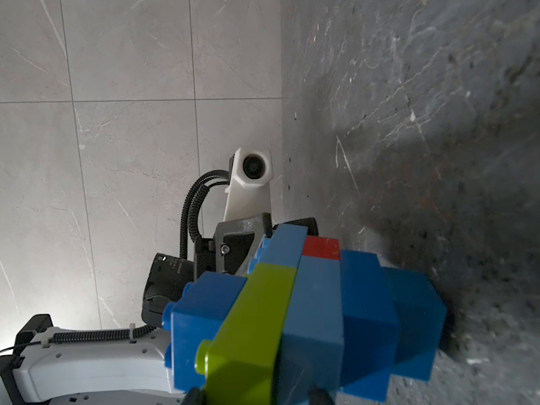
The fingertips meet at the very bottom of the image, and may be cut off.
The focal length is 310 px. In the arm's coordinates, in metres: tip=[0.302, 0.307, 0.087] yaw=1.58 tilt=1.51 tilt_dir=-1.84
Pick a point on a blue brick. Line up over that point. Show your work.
Blue brick: pixel (311, 357)
Going straight down, the gripper lands at: (511, 393)
Offset right in the image: about 0.005 m, ignoring height (the point only appears left of the landing spot because of the viewpoint)
Offset up in the image: about 0.017 m
Image right, in the arm's axes = (cos(yaw), sin(yaw)) = (cos(1.58), sin(1.58)) = (-0.009, 1.000)
Image up, in the arm's axes = (-sin(yaw), cos(yaw)) = (-1.000, -0.009)
Move = offset right * image right + offset up * image up = 0.005 * (-0.009, 1.000) + 0.017 * (-1.000, -0.009) = (-0.017, 0.005) m
Target = tip + move = (0.302, 0.307) + (-0.017, 0.005) = (0.285, 0.312) m
Length of the move = sqrt((-0.017)^2 + 0.005^2) = 0.018 m
Lined up to begin with (within 0.02 m)? 0.018 < 0.02, so yes
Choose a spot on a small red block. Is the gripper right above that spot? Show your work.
Small red block: pixel (320, 247)
Going straight down, the gripper lands at: (511, 393)
Offset right in the image: about -0.061 m
Offset up in the image: about 0.030 m
Image right, in the arm's axes = (cos(yaw), sin(yaw)) = (cos(1.58), sin(1.58)) = (-0.009, 1.000)
Image up, in the arm's axes = (-sin(yaw), cos(yaw)) = (-1.000, -0.009)
Move = offset right * image right + offset up * image up = -0.061 * (-0.009, 1.000) + 0.030 * (-1.000, -0.009) = (-0.029, -0.061) m
Target = tip + move = (0.302, 0.307) + (-0.029, -0.061) = (0.273, 0.246) m
Length of the move = sqrt((-0.029)^2 + (-0.061)^2) = 0.068 m
Lined up (within 0.02 m)? 0.068 >= 0.02, so no
